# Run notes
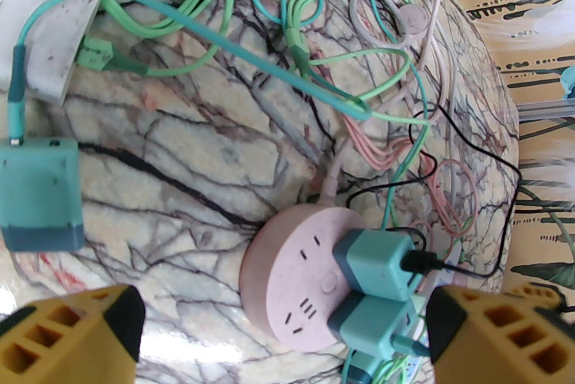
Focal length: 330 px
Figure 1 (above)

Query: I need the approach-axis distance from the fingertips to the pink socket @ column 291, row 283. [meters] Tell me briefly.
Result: Looks like 0.060 meters.
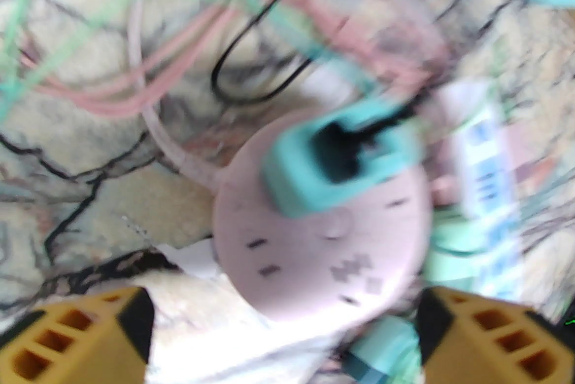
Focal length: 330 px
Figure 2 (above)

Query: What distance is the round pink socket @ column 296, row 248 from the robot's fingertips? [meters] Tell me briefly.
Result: Estimated at 0.042 meters.
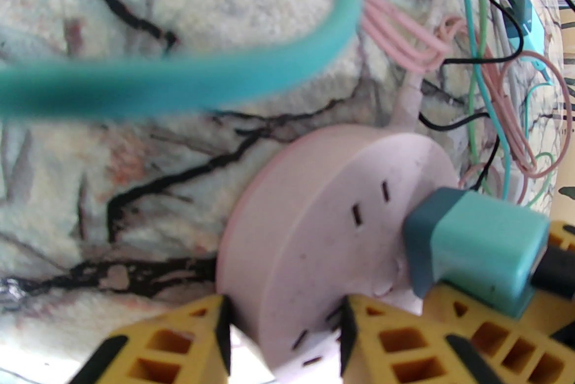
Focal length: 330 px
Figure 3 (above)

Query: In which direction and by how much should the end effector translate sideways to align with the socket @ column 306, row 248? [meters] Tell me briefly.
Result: It comes to 0.010 meters right.
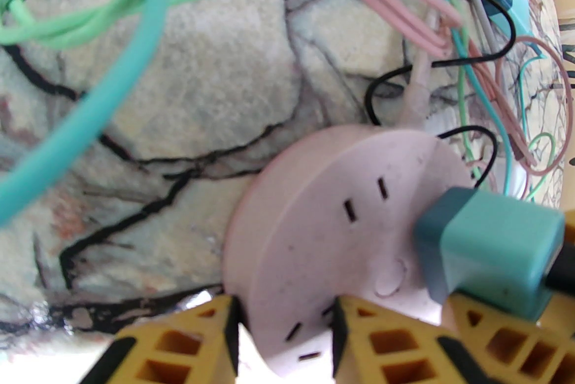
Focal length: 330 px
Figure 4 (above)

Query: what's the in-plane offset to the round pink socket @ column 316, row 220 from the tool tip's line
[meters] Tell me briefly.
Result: Adjust 0.013 meters right and 0.027 meters up.
